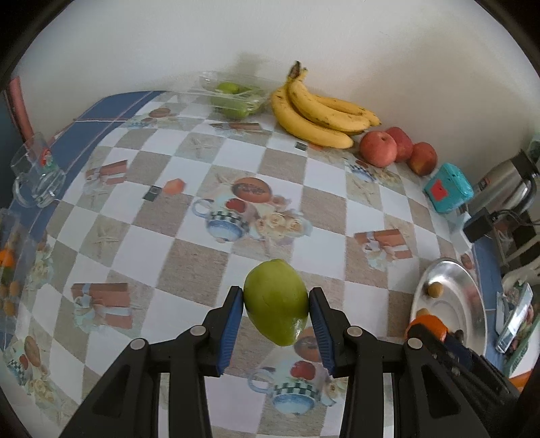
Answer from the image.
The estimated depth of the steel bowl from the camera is 239 millimetres.
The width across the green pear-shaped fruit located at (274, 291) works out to 37 millimetres.
